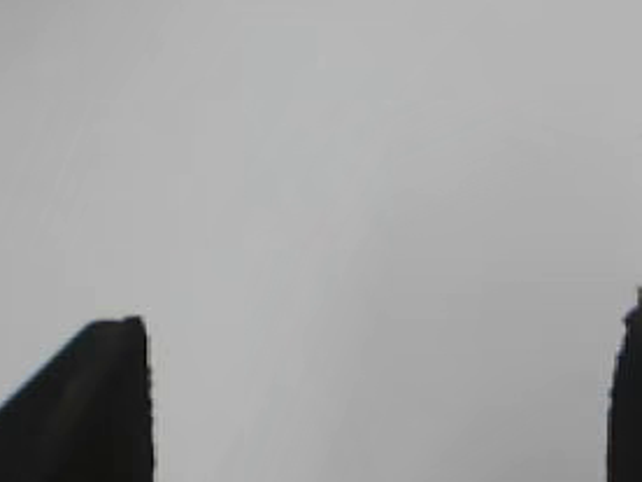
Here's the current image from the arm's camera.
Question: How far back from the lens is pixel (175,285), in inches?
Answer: 14.1

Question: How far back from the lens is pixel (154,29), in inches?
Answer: 15.8

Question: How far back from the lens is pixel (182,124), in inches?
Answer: 15.1

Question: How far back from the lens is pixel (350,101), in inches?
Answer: 15.2

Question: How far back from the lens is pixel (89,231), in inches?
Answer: 14.4

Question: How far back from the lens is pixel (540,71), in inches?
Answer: 15.4

